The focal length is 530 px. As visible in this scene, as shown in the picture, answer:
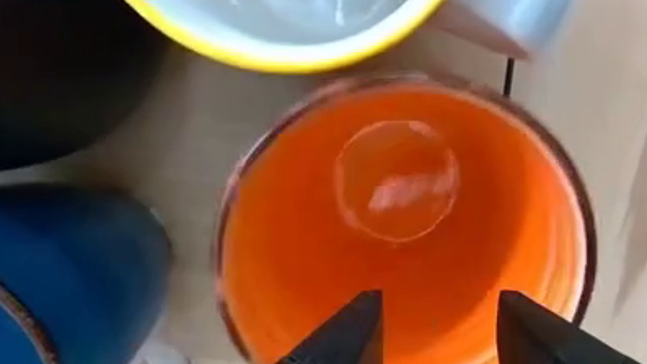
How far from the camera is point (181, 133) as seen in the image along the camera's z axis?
0.22 meters

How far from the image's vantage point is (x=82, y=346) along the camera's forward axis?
146 mm

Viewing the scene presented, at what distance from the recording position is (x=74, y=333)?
144 mm

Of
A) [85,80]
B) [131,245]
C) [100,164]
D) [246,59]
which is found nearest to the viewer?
[246,59]

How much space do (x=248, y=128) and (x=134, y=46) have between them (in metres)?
0.05

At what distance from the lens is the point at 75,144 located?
191 millimetres

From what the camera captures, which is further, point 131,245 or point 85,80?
point 131,245

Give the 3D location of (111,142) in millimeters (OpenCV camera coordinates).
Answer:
(-84, -15, 227)

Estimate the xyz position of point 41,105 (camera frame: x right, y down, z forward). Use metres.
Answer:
(-0.072, -0.019, 0.149)

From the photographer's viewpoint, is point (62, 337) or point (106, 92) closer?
point (62, 337)

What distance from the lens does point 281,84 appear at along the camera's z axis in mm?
215

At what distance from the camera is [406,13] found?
0.10 metres

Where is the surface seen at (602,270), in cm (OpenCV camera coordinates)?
(14.6, 4.6, 25.6)

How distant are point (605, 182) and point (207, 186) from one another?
18.8 centimetres

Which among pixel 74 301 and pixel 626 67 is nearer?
pixel 74 301

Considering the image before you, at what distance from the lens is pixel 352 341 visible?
0.08 m

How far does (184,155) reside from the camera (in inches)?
8.85

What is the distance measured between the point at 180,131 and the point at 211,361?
0.10m

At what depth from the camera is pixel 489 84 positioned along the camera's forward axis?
0.807ft

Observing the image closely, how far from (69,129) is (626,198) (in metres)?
0.24

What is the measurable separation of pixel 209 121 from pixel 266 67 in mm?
115

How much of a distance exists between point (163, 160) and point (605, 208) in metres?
0.21

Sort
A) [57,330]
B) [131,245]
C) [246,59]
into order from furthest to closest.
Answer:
[131,245]
[57,330]
[246,59]
